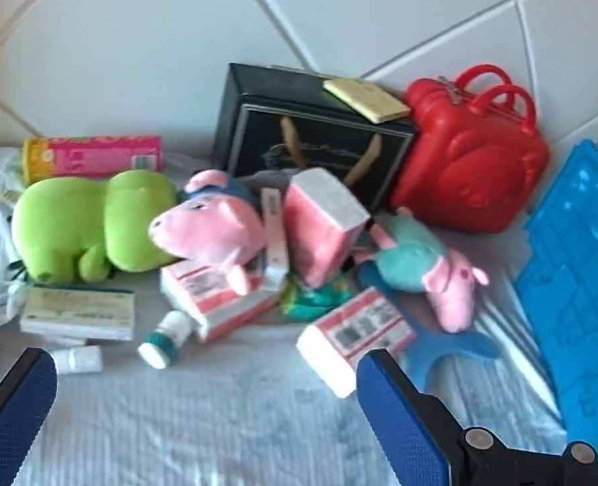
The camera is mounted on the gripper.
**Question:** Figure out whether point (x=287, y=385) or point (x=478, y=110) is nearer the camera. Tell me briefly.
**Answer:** Point (x=287, y=385), it seems.

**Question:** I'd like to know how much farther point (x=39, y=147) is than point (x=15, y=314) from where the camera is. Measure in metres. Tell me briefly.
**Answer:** It's 0.142 m farther away.

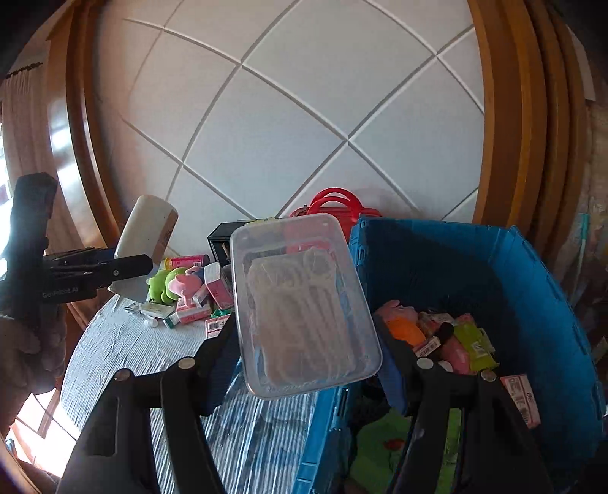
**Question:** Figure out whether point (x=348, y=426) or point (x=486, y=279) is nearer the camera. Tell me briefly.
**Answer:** Point (x=348, y=426), it seems.

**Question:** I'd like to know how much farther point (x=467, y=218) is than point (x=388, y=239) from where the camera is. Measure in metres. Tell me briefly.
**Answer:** It's 0.184 m farther away.

